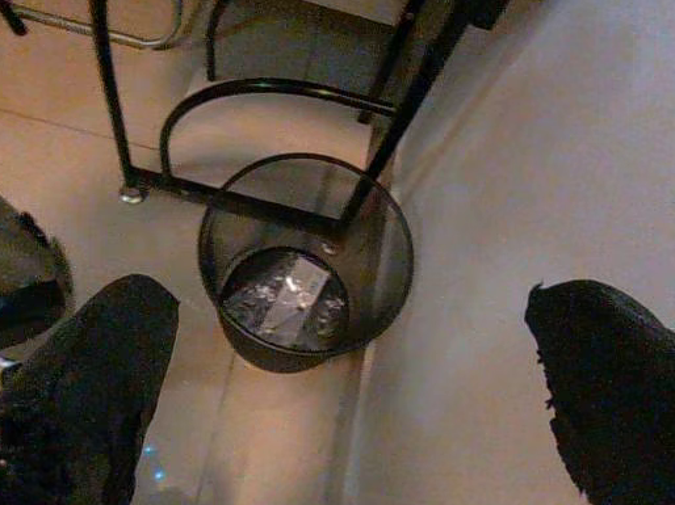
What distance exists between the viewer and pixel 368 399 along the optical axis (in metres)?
0.729

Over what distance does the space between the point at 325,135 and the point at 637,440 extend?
35.45 inches

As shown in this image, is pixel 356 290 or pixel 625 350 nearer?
pixel 625 350

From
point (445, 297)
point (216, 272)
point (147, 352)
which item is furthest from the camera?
point (216, 272)

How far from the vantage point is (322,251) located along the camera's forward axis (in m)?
0.835

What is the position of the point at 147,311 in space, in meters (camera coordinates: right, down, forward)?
(-0.032, 0.010, 0.088)

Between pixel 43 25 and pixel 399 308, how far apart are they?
2.713 feet

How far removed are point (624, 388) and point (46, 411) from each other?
0.075 m

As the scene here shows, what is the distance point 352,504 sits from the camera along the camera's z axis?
2.192 ft

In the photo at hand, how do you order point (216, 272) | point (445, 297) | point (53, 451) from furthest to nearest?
point (216, 272) > point (445, 297) > point (53, 451)

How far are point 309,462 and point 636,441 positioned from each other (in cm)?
73.5

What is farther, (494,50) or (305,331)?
(305,331)

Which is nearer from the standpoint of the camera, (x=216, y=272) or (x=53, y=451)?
(x=53, y=451)

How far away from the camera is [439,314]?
0.550 meters

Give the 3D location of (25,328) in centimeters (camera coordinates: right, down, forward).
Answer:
(-27.0, 6.6, 44.8)

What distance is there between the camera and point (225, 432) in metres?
0.743

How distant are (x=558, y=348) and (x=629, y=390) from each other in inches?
0.74

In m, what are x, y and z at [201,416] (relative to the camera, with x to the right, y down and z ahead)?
(-0.193, 0.233, 0.744)

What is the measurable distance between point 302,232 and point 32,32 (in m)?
0.609

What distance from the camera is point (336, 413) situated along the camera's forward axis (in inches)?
30.73

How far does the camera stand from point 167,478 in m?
0.707

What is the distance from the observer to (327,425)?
772 mm

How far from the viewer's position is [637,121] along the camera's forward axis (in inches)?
12.34
